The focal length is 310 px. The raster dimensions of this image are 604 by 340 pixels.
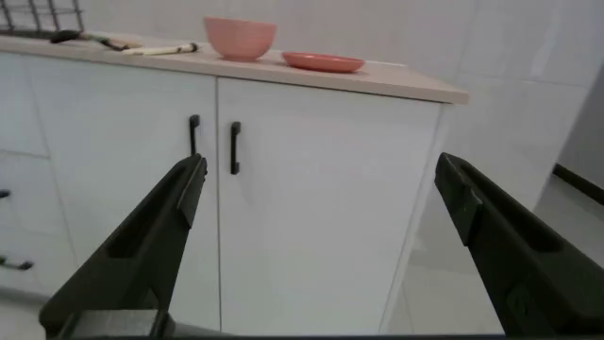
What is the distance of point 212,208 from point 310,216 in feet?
0.68

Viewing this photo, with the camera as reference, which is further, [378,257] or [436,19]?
[436,19]

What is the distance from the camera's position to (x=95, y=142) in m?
0.64

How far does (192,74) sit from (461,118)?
92.3 cm

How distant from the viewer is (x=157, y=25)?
109.9cm

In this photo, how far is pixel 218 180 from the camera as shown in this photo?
62.6cm

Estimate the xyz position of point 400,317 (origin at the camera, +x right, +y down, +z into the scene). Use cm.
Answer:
(34.1, 48.7, 103.5)

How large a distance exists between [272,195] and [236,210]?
87 millimetres

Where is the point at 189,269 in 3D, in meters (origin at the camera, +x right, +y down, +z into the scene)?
(-0.258, 0.229, 0.729)

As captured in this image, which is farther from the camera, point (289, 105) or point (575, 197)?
point (575, 197)

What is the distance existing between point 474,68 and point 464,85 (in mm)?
60

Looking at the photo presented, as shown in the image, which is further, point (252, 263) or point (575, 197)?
point (575, 197)

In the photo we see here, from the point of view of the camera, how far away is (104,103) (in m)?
0.60

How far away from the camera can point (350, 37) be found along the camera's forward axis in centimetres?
102.7

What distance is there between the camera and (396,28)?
39.38 inches

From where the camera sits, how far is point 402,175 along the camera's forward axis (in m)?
0.56

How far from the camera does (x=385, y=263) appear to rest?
2.100ft

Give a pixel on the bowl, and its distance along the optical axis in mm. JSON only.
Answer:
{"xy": [240, 38], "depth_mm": 573}
